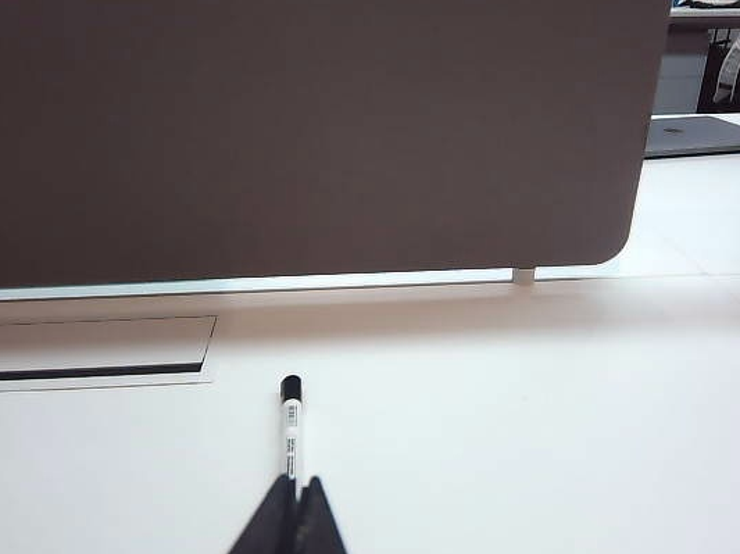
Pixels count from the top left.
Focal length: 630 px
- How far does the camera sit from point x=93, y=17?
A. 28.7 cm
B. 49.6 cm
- B
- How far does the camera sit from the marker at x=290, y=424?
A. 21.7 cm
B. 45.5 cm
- B
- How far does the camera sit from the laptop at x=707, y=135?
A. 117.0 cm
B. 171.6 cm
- A
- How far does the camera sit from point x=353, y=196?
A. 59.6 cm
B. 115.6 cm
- A
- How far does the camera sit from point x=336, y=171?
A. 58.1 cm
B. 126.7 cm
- A
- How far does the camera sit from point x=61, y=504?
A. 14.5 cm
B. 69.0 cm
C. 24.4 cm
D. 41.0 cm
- D
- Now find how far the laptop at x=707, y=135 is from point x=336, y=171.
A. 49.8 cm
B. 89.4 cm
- B
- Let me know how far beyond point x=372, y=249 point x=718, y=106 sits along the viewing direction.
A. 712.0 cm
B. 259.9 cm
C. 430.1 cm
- B
